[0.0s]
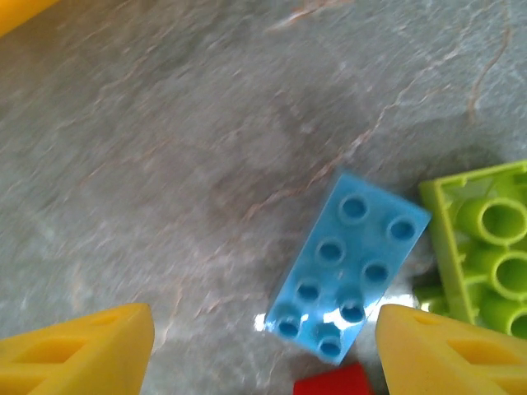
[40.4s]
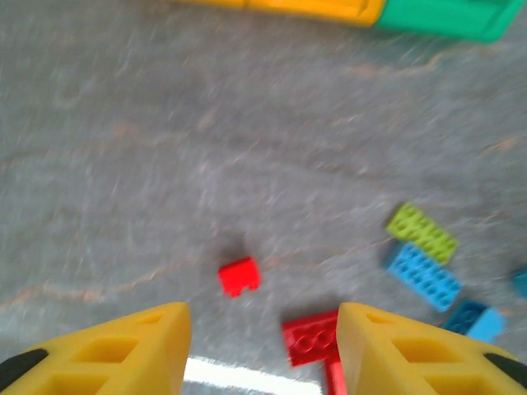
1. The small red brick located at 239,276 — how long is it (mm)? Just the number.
33
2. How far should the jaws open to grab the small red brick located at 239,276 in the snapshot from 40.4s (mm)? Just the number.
22
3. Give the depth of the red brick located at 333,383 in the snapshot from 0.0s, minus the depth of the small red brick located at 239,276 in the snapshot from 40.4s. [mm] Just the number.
-125
